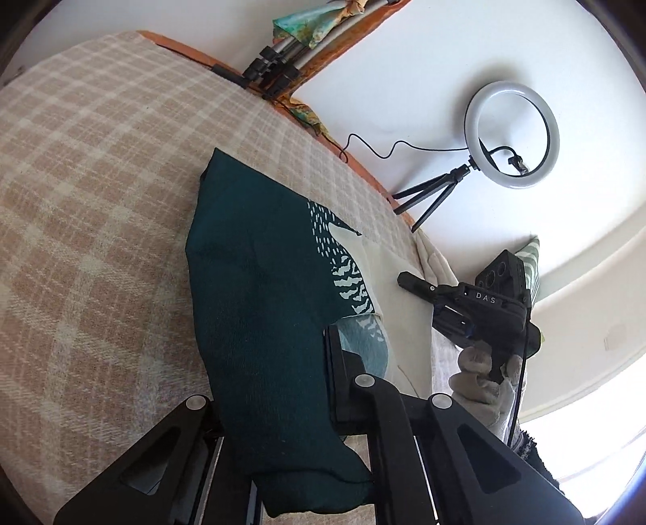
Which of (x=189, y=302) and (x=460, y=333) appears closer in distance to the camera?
(x=189, y=302)

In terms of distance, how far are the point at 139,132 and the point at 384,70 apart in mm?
403

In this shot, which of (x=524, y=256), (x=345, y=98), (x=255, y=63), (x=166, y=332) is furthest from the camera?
(x=524, y=256)

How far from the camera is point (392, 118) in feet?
1.352

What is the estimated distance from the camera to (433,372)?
0.303 metres

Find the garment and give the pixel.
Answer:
(258,306)

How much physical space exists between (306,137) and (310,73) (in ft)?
0.362

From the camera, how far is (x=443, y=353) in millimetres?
364

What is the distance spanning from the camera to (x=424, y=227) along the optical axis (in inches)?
26.87

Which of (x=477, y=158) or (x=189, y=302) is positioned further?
(x=477, y=158)

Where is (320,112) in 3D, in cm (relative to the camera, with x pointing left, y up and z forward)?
(-0.5, 29.1, 40.5)

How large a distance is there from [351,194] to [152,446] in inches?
14.11

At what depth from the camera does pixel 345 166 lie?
399mm

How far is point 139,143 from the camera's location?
0.133m

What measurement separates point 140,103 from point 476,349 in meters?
0.400

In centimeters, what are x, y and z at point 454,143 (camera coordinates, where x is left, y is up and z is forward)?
(-30.1, 27.5, 44.2)

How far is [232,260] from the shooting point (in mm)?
136

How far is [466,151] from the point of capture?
452 millimetres
